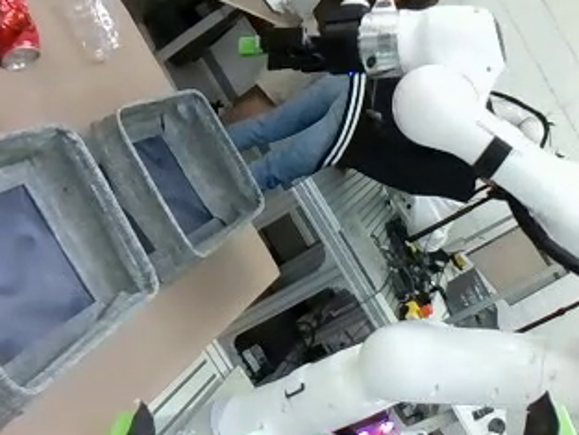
What distance is the point at 256,265 from the camera at? A rough figure will do. -> 113cm
What distance is the point at 409,23 from the camera at? A rough figure will do. -> 83cm
What distance is the point at 134,321 from the camera at? A rough figure will do. -> 79cm
What distance is the point at 243,343 from the camera at? A rough figure will do. -> 238cm
What distance is the point at 537,32 from the camera at? A rough figure will do. -> 313cm
What distance is the point at 491,19 from the camera at? A rough figure will do. -> 80cm
